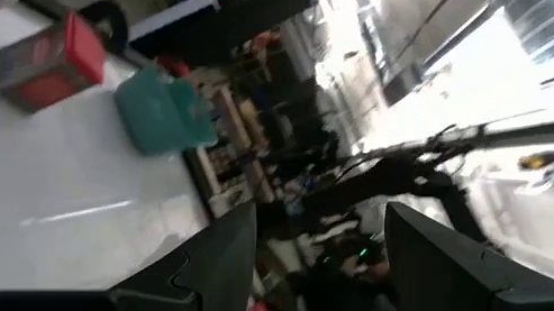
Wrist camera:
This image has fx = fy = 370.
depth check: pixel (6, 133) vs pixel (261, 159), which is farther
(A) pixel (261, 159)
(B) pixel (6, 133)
A
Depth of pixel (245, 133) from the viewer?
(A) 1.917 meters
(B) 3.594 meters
A
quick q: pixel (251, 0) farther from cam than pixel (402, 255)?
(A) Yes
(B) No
A
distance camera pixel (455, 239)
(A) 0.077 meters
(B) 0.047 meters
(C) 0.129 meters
A
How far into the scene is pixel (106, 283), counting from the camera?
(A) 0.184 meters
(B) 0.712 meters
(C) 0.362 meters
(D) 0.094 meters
C
